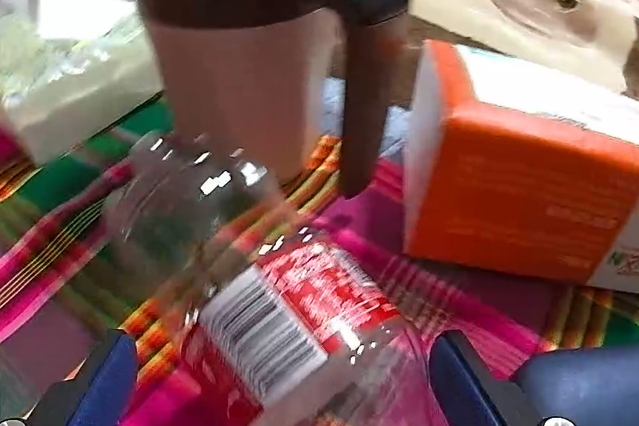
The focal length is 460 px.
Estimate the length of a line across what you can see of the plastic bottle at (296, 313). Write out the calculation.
True size ≈ 5.7 cm
Edge pixels: (204, 396), (354, 262)
Size in the image = √((354 - 204)² + (396 - 262)²) = 201 px
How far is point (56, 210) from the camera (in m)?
0.219
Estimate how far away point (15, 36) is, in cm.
23.5
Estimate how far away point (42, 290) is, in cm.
18.6
